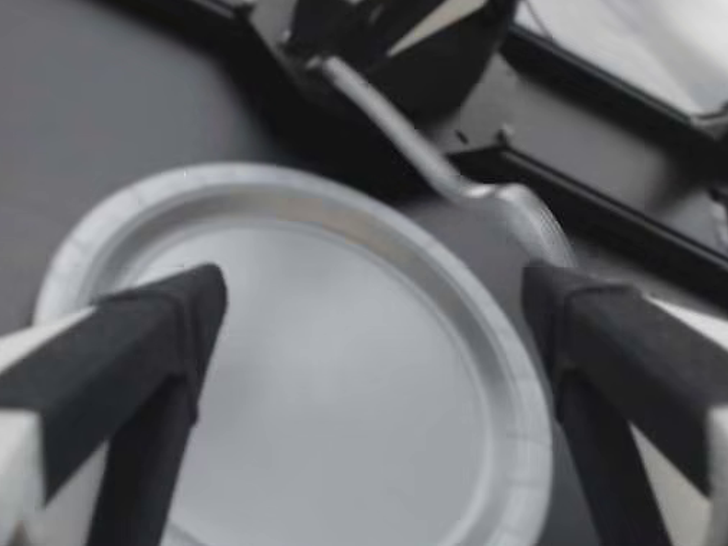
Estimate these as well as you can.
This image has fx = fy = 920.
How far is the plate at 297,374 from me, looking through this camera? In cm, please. 44.6 centimetres
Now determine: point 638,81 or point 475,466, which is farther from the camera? Point 638,81
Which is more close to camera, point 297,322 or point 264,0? Point 297,322
